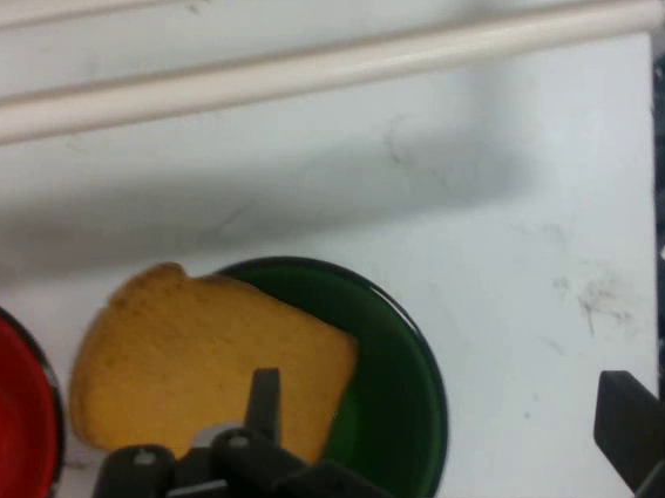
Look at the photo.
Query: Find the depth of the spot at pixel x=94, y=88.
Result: Approx. 12.4 in.
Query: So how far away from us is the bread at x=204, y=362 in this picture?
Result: Approx. 13.4 in.
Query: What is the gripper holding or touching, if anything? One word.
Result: Bread
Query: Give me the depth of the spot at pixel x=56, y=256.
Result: Approx. 16.4 in.
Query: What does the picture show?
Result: A black gripper is above a slice of bread on a round green dish, with part of a red dish to the left and a pale rod across a white, scuffed surface.
